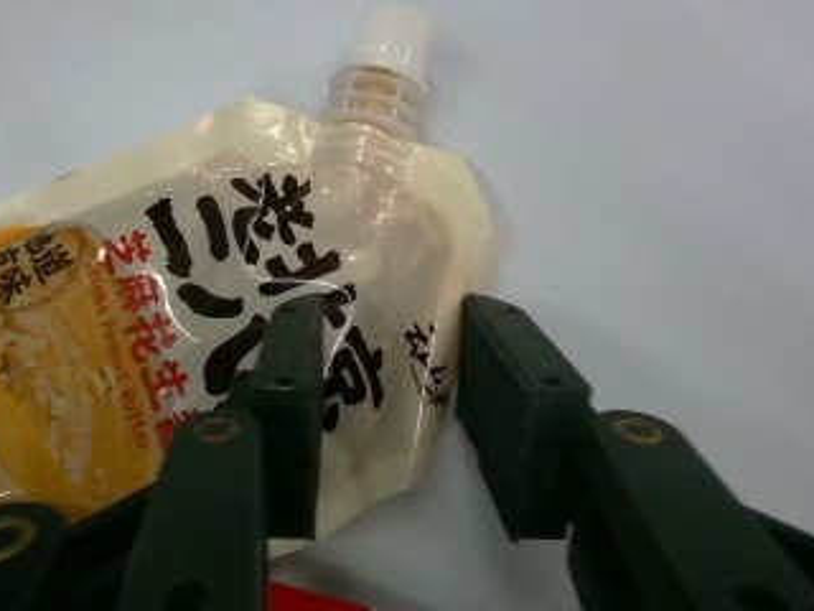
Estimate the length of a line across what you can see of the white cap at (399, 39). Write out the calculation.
True size ≈ 1.5 cm
Edge pixels: (360, 29), (429, 48)
Size in the image = sqrt((429 - 360)^2 + (48 - 29)^2) = 72 px
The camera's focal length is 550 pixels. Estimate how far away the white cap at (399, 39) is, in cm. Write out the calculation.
Depth = focal length * true size / size in the image = 550 * 1.5 / 72 = 11.5 cm
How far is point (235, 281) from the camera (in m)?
0.112
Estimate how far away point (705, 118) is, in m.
0.122
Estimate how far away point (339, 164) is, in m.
0.119
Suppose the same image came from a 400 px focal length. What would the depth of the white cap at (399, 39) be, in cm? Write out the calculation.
Depth = focal length * true size / size in the image = 400 * 1.5 / 72 = 8.3 cm
